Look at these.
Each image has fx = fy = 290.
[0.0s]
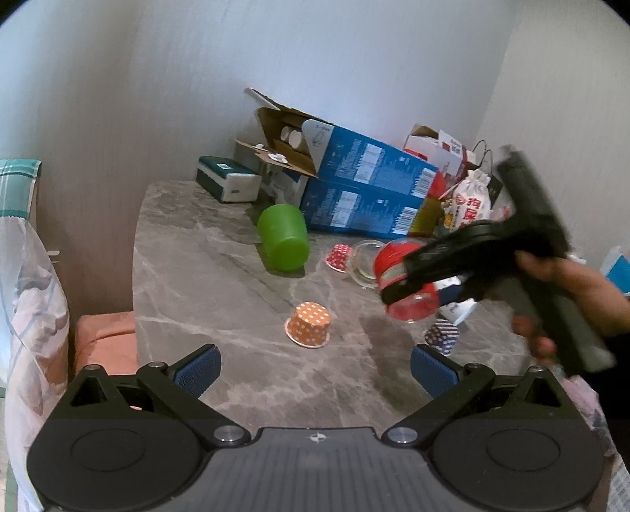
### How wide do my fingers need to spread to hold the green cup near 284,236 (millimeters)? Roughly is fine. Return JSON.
{"estimate_mm": 64}

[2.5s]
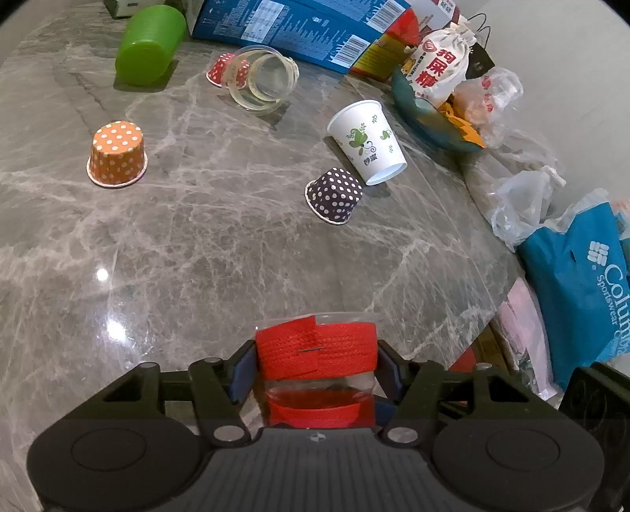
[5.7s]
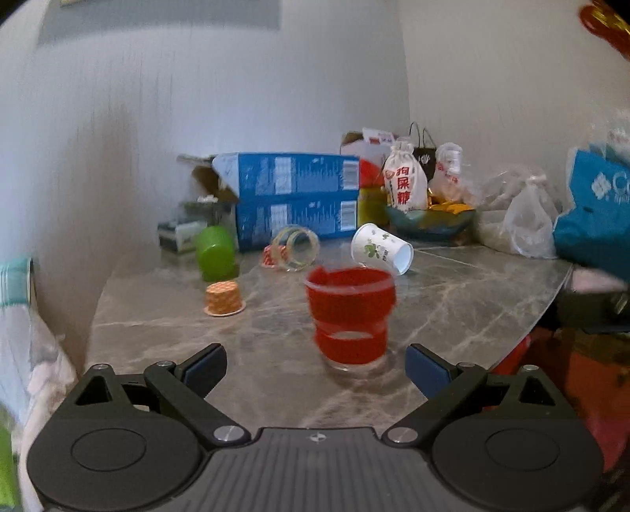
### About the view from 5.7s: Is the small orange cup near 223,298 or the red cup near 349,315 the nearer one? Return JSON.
{"estimate": "red cup"}

